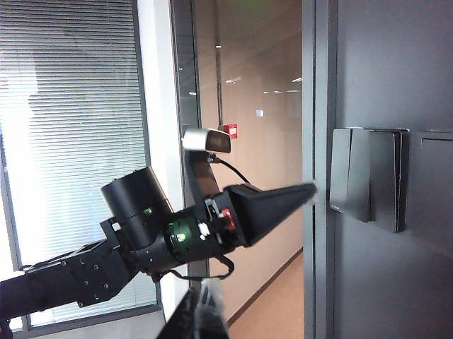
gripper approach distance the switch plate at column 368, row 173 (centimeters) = 19.0
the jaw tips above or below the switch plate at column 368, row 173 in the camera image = below
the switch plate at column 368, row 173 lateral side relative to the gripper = right
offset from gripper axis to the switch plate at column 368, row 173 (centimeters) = right: 13.1, down: 7.6
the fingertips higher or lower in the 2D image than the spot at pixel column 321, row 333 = higher
